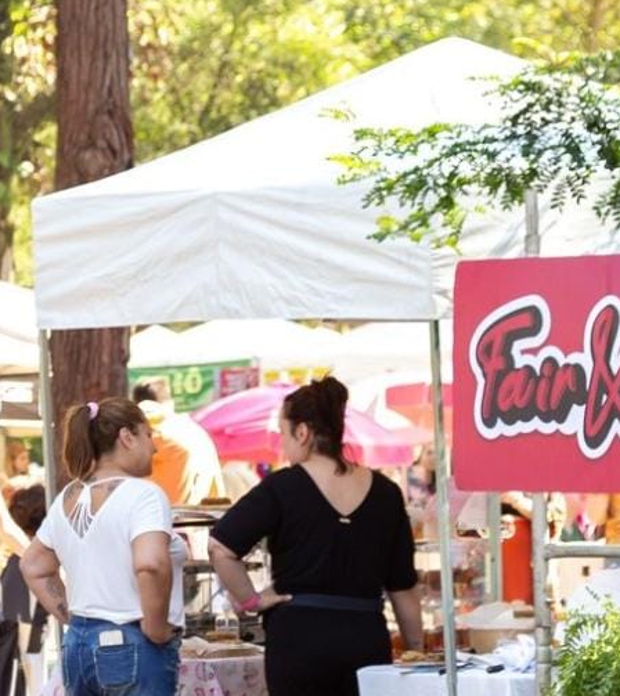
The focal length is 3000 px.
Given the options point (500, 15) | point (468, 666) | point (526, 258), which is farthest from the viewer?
point (500, 15)

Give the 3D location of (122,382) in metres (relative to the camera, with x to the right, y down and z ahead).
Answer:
(-1.06, 0.19, 16.93)

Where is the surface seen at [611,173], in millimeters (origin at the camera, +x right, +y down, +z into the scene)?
(1050, -607, 10569)

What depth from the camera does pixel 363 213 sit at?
1079 centimetres

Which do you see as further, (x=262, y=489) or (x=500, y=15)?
(x=500, y=15)

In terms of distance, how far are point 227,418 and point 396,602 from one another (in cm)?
1236

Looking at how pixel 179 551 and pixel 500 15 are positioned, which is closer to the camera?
pixel 179 551

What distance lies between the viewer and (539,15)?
48.0 meters

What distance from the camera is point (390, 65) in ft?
40.8

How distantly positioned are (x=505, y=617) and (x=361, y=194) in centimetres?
173

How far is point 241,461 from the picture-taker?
76.2 feet

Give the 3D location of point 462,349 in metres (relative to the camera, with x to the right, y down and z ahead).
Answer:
(0.46, 0.00, 9.11)

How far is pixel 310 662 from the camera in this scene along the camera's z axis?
1070cm

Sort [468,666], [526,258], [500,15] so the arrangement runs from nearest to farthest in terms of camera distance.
[526,258], [468,666], [500,15]

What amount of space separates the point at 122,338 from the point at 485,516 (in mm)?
3462

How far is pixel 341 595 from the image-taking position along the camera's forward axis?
35.2 feet

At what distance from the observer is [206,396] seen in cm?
3030

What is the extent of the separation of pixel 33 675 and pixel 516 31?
107 feet

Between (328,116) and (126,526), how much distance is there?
1.89m

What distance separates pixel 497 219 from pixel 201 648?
2.06m

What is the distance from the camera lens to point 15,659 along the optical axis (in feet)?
60.7

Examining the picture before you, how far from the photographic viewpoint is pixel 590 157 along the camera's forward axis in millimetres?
10358

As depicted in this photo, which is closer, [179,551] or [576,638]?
[576,638]
